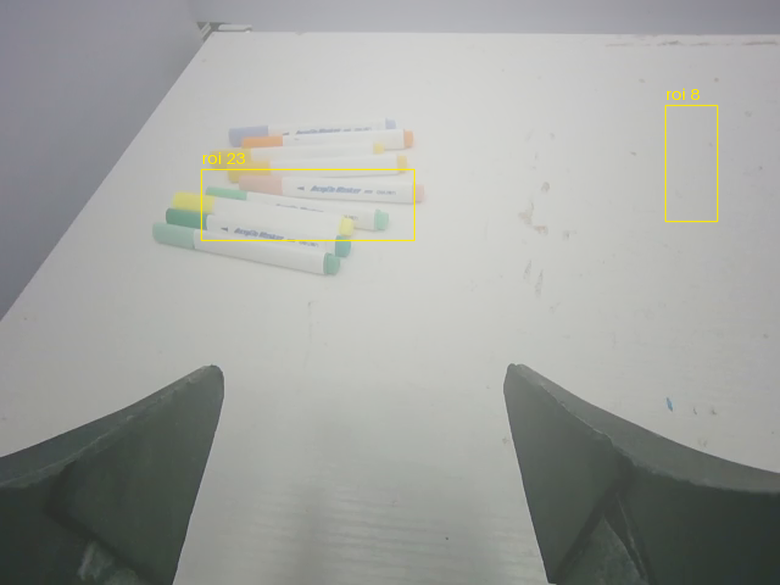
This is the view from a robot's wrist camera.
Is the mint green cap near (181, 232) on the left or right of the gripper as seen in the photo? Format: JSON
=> {"estimate": "left"}
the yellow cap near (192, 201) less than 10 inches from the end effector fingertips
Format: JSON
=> {"estimate": true}
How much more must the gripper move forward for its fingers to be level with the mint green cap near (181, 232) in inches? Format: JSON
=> {"estimate_in": 5.6}
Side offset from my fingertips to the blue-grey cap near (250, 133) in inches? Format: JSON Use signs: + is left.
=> {"left_in": 3.9}
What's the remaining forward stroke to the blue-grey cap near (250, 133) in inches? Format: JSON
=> {"estimate_in": 9.4}
